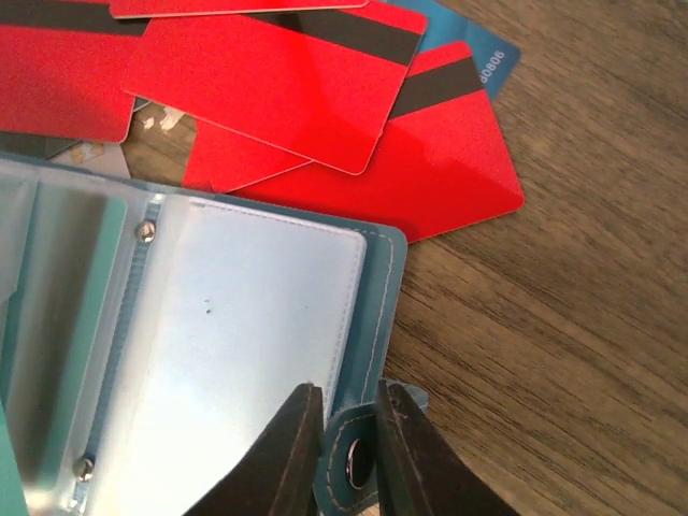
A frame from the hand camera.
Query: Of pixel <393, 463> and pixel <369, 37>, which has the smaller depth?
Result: Pixel <393, 463> is the nearer one.
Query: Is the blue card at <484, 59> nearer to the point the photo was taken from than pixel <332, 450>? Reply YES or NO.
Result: NO
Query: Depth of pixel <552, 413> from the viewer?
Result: The camera is 113 millimeters from pixel <552, 413>.
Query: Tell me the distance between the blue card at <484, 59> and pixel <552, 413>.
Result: About 103 millimeters apart.
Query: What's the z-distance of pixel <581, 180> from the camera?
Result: Its depth is about 119 millimeters.
